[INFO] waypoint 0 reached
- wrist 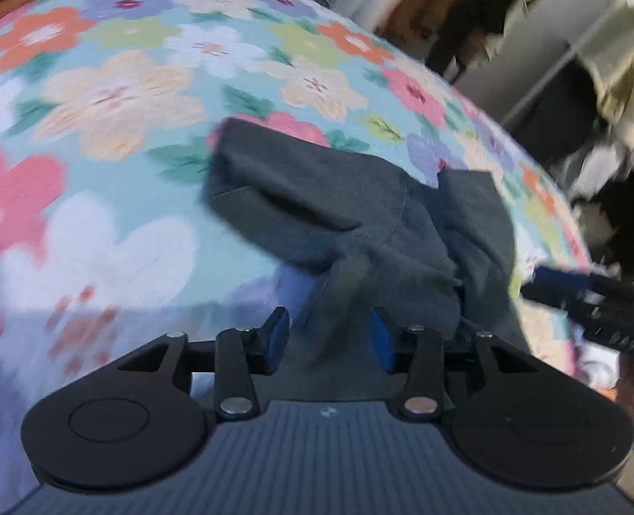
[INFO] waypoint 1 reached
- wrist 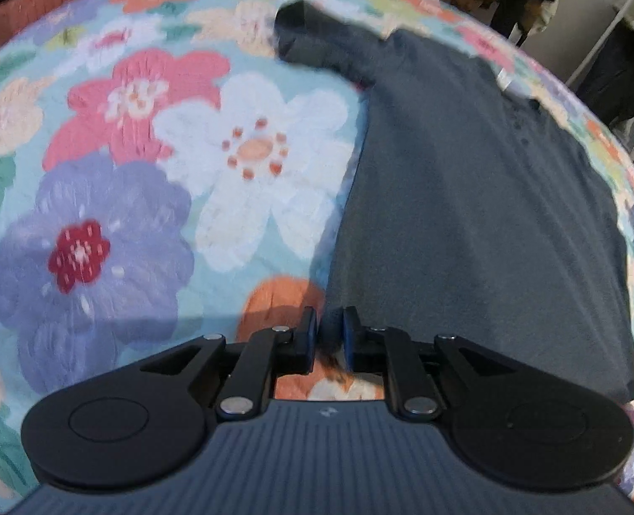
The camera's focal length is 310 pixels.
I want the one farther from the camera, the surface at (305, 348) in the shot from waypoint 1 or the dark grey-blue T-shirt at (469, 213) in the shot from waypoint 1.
The dark grey-blue T-shirt at (469, 213) in the shot from waypoint 1 is more distant.
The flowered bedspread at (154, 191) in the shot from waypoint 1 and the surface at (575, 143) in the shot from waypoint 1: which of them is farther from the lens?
My answer is the surface at (575, 143) in the shot from waypoint 1.
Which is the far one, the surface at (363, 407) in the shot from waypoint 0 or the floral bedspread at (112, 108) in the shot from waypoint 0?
the floral bedspread at (112, 108) in the shot from waypoint 0
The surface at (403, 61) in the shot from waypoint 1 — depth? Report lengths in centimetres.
The camera is 30.7 cm from the surface at (403, 61) in the shot from waypoint 1.
